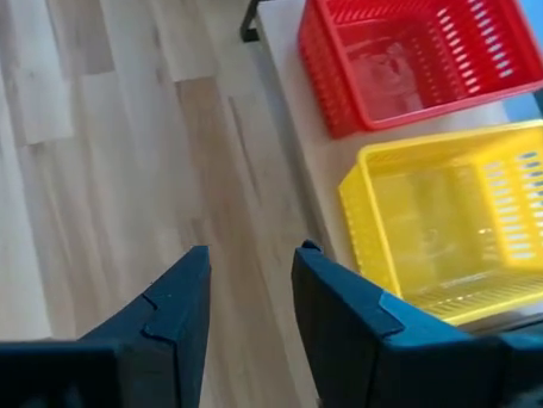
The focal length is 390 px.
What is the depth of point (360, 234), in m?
0.268
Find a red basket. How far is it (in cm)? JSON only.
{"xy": [412, 50], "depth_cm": 35.1}
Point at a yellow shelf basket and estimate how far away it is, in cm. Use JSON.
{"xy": [467, 217], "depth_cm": 32.4}
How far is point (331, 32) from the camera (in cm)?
25.0
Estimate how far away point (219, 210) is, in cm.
32.2
